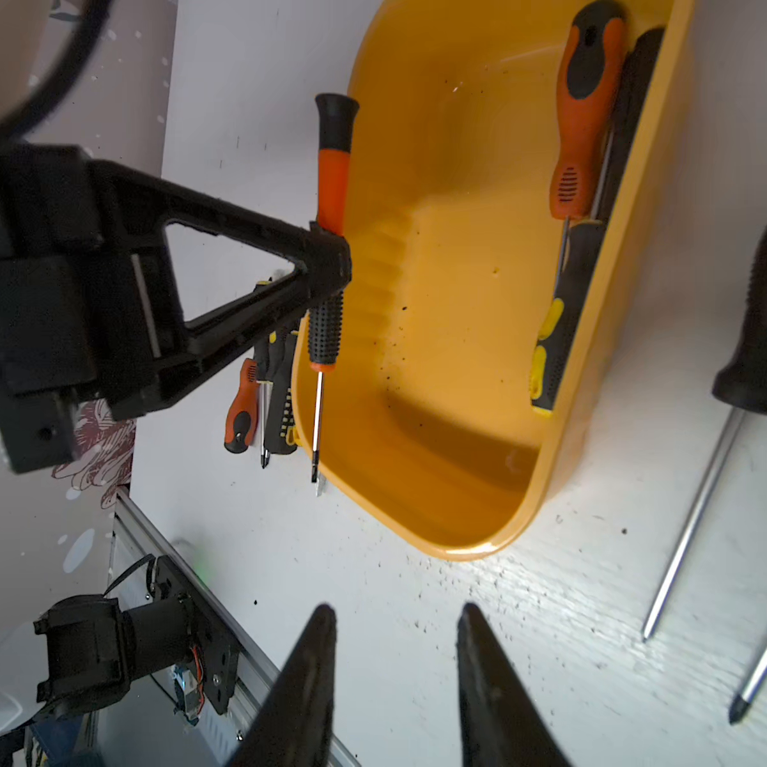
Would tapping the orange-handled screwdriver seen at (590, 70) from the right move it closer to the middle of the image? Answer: Yes
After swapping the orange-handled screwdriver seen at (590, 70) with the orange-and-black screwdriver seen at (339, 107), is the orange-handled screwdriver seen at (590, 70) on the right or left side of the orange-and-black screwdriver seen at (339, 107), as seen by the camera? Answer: Left
